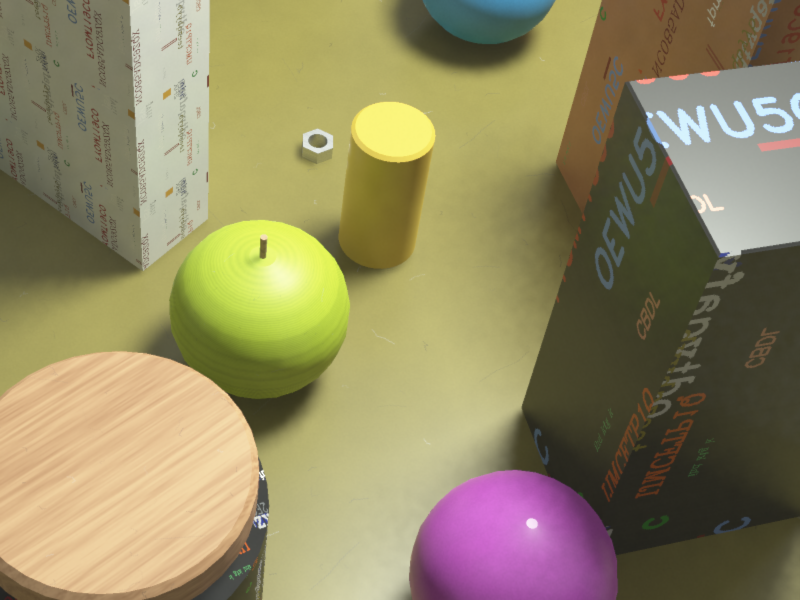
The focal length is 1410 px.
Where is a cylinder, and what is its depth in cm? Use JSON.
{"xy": [385, 184], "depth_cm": 52.8}
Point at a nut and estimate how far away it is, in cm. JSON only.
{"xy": [317, 140], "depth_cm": 60.6}
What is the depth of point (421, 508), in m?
0.502
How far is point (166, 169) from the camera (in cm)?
52.5
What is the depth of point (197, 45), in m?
0.495
